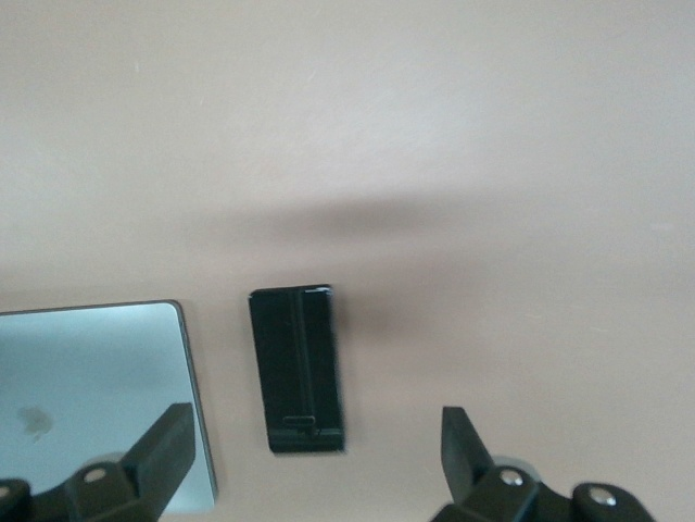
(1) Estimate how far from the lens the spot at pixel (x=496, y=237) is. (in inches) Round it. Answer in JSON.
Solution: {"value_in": 14}
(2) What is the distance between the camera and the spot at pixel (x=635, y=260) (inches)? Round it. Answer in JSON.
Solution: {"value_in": 14}
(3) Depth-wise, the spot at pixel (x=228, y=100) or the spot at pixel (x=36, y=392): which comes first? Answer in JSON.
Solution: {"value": "spot at pixel (x=228, y=100)"}
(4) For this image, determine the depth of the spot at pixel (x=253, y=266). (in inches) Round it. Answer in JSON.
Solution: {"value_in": 14}
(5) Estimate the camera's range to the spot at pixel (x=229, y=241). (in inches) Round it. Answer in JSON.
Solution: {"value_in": 14}
